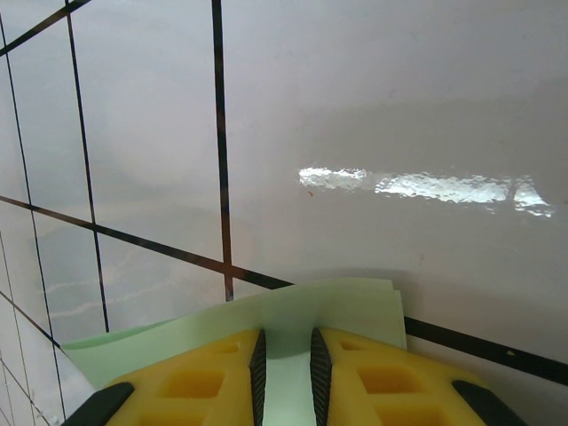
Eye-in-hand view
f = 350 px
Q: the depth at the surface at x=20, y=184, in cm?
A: 24.4 cm
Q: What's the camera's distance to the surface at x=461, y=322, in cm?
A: 6.9 cm
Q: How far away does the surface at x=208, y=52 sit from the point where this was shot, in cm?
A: 10.3 cm
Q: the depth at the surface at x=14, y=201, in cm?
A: 26.1 cm
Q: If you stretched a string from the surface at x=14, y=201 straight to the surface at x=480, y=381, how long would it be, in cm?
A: 31.2 cm
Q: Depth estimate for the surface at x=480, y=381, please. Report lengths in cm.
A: 6.5 cm
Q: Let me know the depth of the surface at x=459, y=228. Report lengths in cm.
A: 6.7 cm
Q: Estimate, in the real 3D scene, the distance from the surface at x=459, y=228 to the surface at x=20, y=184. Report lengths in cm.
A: 28.2 cm
